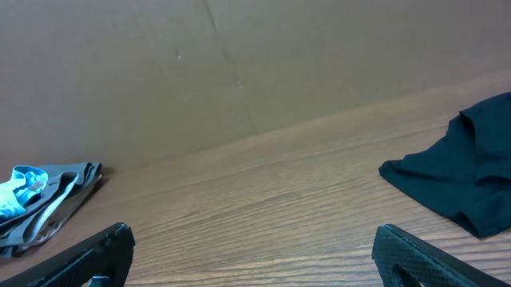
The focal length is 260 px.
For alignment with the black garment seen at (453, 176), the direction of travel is right.
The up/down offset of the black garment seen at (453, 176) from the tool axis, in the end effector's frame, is 9.6 cm down.
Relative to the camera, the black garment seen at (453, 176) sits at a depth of 31.2 cm.
